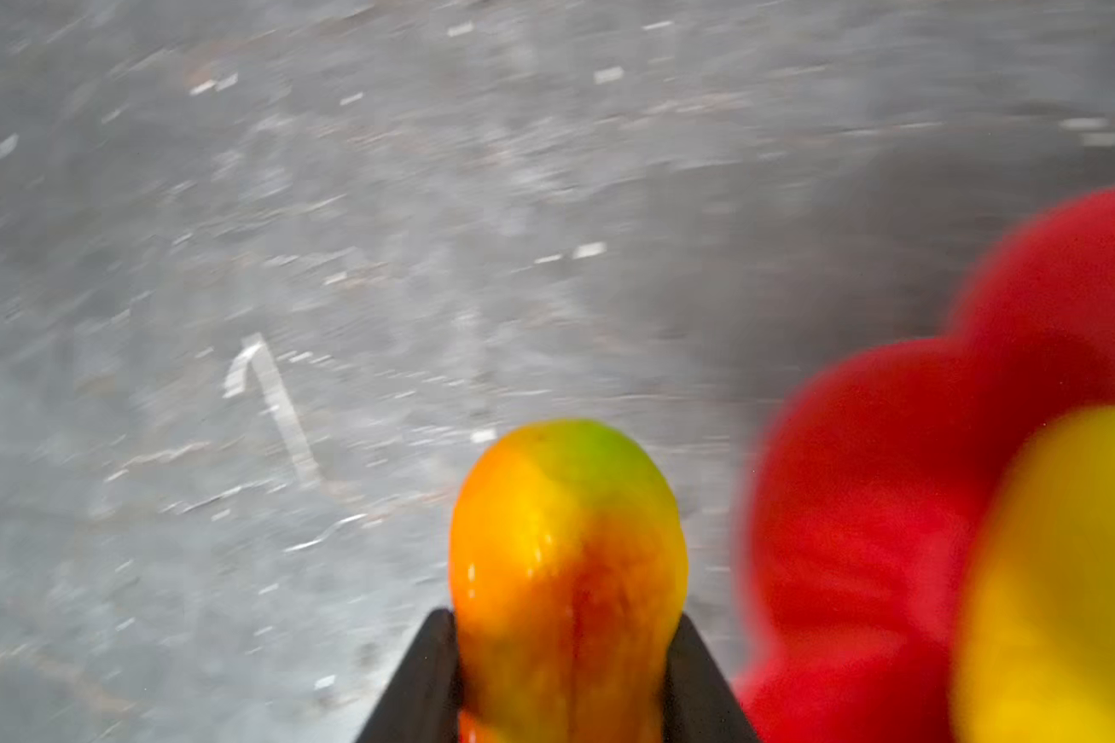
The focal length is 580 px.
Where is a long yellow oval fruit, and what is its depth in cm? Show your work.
Location: (567, 535)
Edges: (456, 621), (678, 621)
Apparent span = 678 − 456 = 222 px
Real span ≈ 3.0 cm
Depth = focal length × real span / apparent span = 580 × 3.0 / 222 = 7.8 cm
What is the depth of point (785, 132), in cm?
21.3
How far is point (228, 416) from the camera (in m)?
0.25
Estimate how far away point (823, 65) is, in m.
0.21
